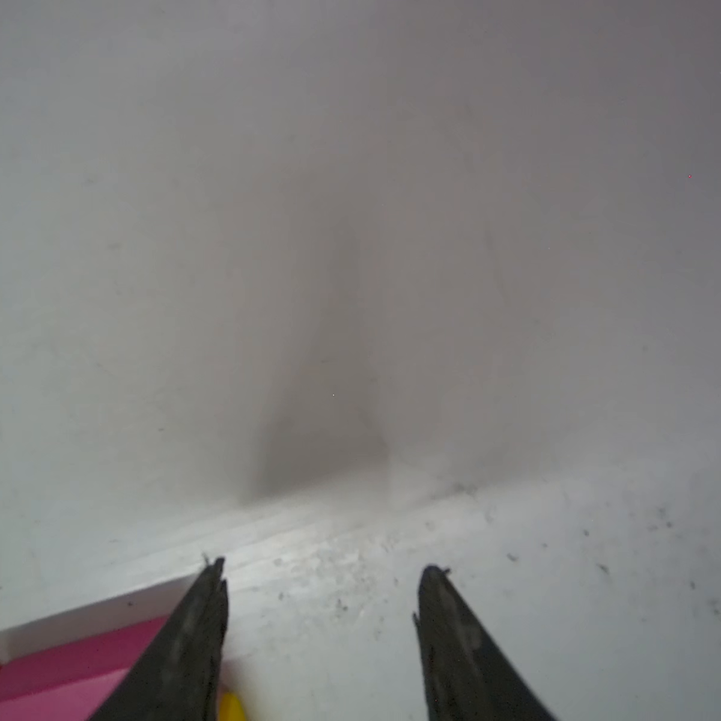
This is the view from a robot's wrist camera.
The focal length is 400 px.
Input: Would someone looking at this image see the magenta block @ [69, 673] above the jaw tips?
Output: no
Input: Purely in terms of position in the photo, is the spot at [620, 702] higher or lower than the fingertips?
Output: lower
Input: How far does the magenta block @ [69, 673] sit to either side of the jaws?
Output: left 6.4 centimetres
